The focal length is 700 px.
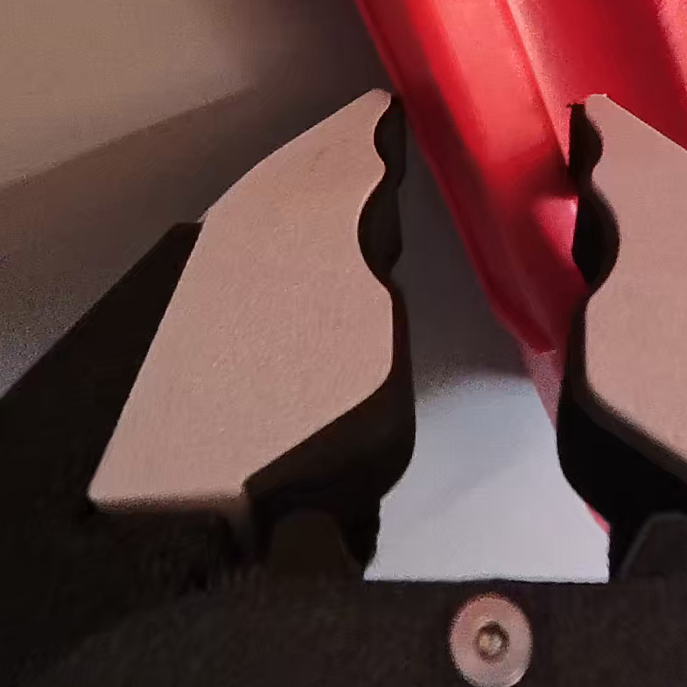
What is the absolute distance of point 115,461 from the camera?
76 mm

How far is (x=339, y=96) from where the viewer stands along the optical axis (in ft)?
0.501

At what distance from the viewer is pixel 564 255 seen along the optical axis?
0.123 m

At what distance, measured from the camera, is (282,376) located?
79 millimetres
